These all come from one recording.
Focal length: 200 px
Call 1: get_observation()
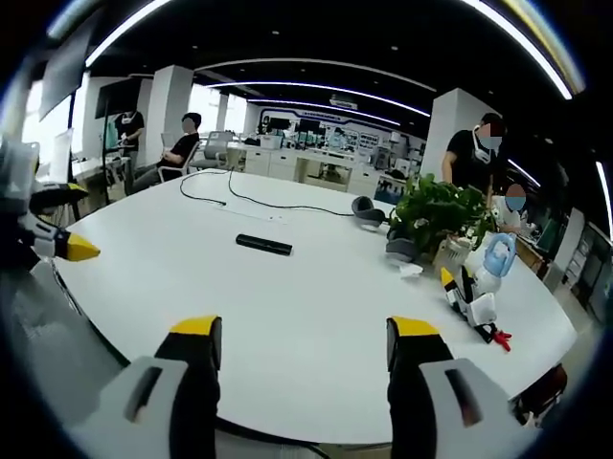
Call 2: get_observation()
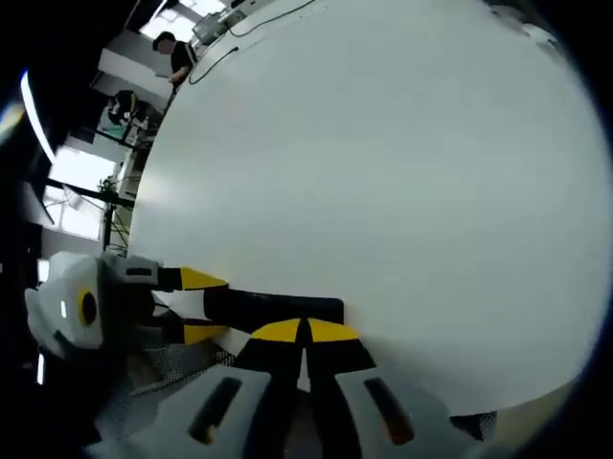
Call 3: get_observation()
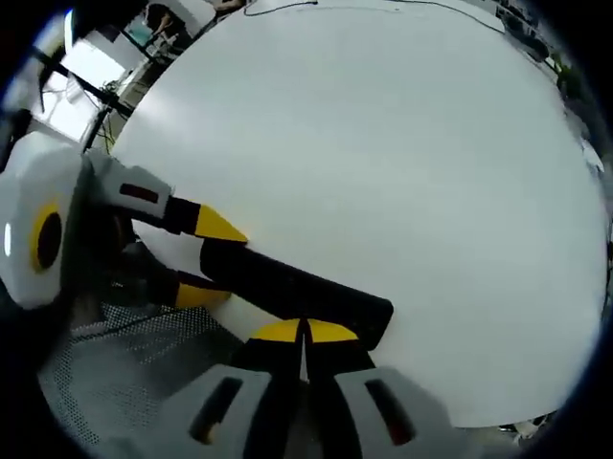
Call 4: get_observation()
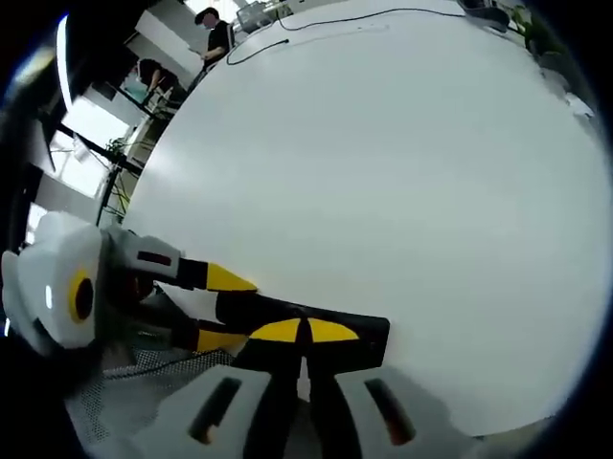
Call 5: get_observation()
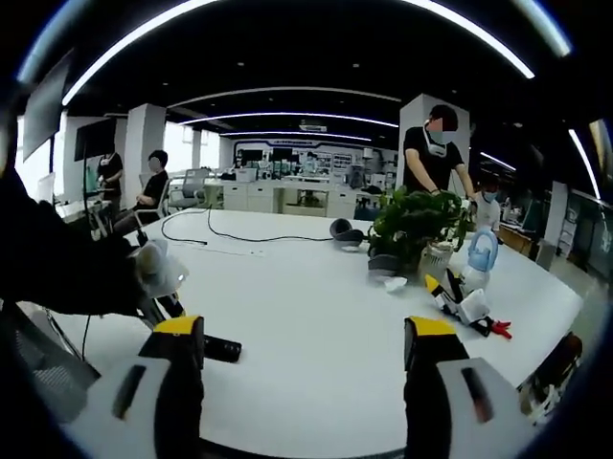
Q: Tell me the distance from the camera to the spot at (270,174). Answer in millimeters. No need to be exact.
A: 4595 mm.
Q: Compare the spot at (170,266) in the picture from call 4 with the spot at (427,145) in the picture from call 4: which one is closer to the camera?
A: The spot at (170,266) in the picture from call 4.
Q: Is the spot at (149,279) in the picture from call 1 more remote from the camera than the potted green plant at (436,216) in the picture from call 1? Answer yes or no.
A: No.
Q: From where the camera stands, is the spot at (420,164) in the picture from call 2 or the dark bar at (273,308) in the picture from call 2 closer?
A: The spot at (420,164) in the picture from call 2.
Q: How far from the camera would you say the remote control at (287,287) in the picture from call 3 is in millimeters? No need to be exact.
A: 136 mm.
